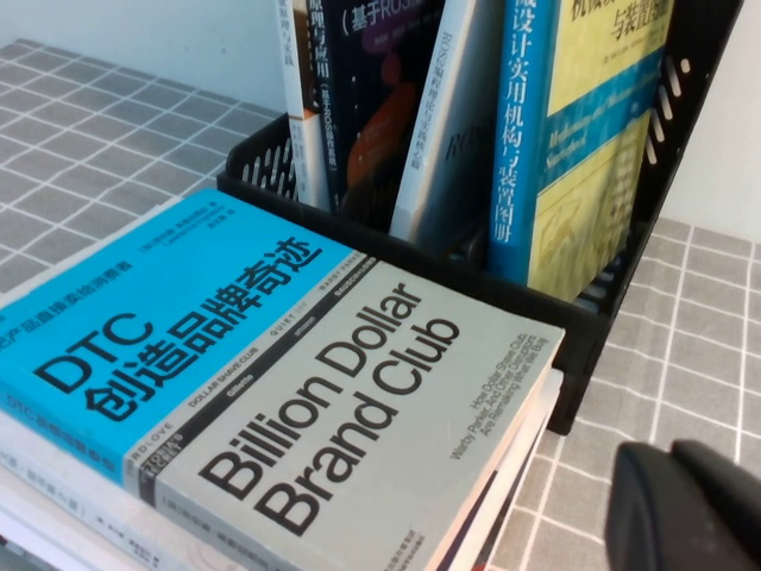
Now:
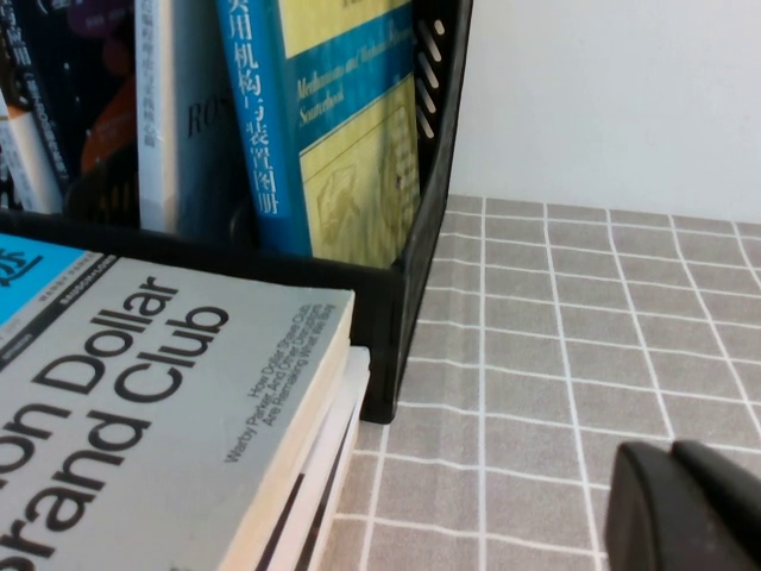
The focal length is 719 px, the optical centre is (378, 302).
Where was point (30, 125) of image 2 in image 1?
[316, 125]
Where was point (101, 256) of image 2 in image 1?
[365, 257]
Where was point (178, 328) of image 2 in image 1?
[420, 335]
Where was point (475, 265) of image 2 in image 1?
[670, 297]
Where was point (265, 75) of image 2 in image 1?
[527, 132]
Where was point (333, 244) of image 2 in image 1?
[545, 268]
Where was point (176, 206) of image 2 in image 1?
[421, 214]
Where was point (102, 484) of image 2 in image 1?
[364, 453]
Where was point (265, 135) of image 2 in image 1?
[514, 179]
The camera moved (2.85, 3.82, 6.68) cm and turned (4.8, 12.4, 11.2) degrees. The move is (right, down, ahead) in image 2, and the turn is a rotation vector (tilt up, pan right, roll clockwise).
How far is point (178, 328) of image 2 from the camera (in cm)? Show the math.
Match in image 1: (420, 335)
Lens distortion: small
With the camera's turn undone = (420, 335) rotated by (-4.8, -12.4, -11.2) degrees = (276, 403)
Parallax in x = 276 - 178 = 98 px
Pixels from centre = 276 - 378 = -102 px
Depth = (focal length * move right - pixels from centre * move ahead) / parallax = (719 * 2.85 - (-102) * 6.68) / 98 = (2049.15 - (-681.36)) / 98 = 2730.51 / 98 = 27.9 cm
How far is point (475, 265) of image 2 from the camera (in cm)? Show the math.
Match in image 1: (670, 297)
Lens distortion: small
With the camera's turn undone = (670, 297) rotated by (-4.8, -12.4, -11.2) degrees = (501, 317)
Parallax in y = 317 - 265 = 52 px
Pixels from centre = 317 - 302 = 15 px
Depth = (focal length * move down - pixels from centre * move ahead) / parallax = (719 * 3.82 - 15 * 6.68) / 52 = (2746.58 - 100.2) / 52 = 2646.38 / 52 = 50.9 cm
